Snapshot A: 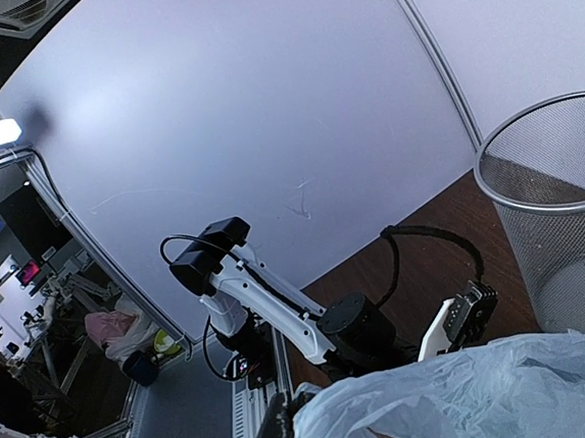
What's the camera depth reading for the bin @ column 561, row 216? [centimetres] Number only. 22.6
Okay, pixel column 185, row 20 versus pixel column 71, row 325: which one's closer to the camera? pixel column 185, row 20
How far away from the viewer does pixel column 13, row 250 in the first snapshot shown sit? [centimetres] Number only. 325.6
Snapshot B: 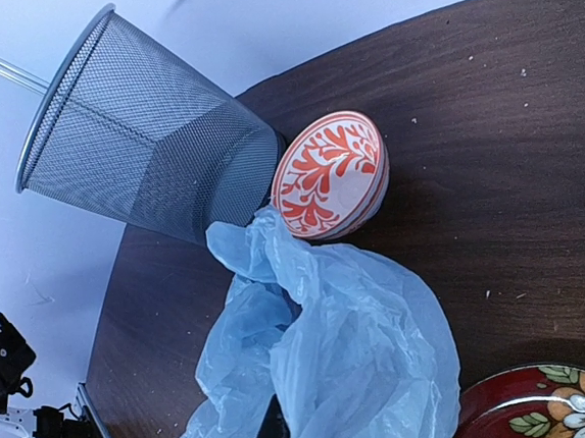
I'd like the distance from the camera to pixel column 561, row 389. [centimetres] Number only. 13.7
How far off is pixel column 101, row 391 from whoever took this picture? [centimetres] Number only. 60.9
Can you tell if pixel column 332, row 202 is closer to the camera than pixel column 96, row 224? Yes.
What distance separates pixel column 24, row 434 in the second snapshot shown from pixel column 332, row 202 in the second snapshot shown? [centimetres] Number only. 72.0
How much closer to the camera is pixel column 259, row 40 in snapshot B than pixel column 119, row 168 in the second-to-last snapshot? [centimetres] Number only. 29.6
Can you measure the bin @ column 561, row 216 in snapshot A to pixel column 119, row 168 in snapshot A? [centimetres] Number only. 85.1
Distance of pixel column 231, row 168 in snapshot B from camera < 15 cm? No.
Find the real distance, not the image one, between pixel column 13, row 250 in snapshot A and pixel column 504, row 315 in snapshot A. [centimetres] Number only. 466.3
